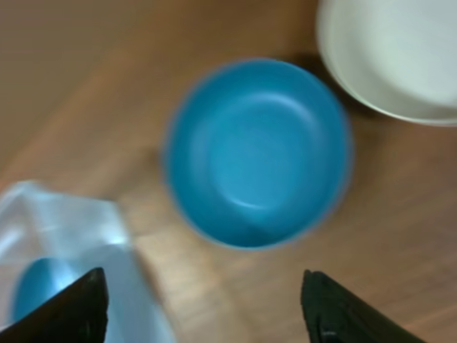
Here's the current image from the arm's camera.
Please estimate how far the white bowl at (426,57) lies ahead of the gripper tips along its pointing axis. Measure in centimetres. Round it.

25 cm or so.

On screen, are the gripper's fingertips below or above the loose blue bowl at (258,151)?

In the picture, the gripper's fingertips are below the loose blue bowl at (258,151).

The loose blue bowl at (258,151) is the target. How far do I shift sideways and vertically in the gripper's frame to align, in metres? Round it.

Go 0.05 m right and 0.06 m down.

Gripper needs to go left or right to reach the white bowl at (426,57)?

I'd say right.

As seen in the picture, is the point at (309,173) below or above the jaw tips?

In the picture, the point at (309,173) is above the jaw tips.

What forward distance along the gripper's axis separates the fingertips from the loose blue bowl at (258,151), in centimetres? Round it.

I'd say 27 cm.

